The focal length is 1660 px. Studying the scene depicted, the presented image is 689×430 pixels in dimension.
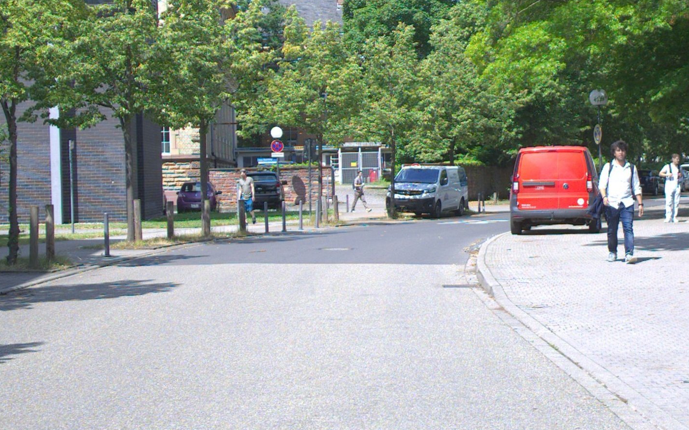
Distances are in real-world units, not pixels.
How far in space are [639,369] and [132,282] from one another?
467 inches

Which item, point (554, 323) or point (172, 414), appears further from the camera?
point (554, 323)

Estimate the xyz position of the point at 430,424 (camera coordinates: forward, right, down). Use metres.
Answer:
(9.93, 0.51, 1.24)

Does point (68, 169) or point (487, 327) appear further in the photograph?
point (68, 169)

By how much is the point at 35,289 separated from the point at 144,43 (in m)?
12.7

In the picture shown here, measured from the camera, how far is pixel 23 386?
11.9m

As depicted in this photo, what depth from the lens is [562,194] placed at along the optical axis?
109 ft

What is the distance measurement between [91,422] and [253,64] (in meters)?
29.6

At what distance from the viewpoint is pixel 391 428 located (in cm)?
993

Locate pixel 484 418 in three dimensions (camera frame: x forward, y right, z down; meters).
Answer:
(10.19, 0.86, 1.24)

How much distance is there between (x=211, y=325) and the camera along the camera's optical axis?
16.4 meters

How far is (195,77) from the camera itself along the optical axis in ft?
112

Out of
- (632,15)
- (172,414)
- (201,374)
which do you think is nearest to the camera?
(172,414)

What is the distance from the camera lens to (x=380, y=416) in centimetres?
1030

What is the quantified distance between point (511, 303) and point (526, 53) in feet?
85.4

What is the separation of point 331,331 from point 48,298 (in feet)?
21.0

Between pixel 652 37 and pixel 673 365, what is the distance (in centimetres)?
3719

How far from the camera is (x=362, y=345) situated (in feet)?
47.2

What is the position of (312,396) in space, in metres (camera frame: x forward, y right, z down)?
(11.07, -0.21, 1.20)

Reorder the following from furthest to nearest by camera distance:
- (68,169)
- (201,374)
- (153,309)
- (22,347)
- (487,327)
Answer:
(68,169), (153,309), (487,327), (22,347), (201,374)

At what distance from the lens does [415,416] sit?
10.3 metres

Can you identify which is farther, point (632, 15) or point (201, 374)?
point (632, 15)

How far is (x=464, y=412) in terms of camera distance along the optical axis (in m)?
10.4
